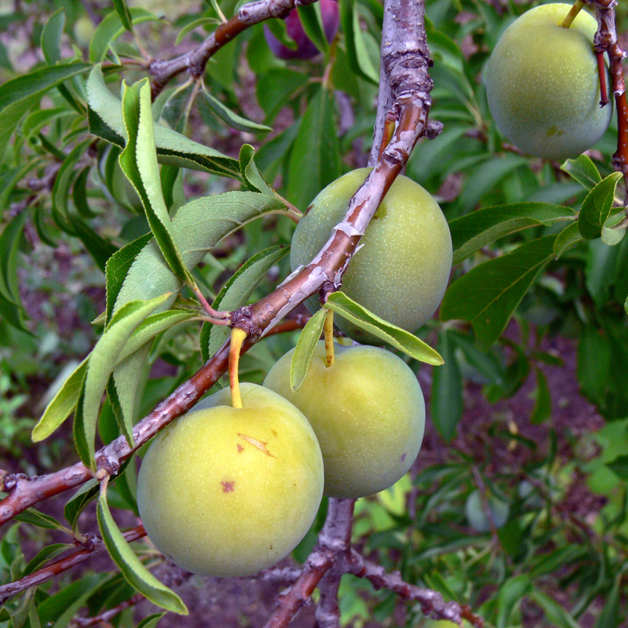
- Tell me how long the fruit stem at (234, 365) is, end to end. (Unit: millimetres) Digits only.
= 21
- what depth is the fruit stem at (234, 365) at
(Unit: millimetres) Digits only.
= 192
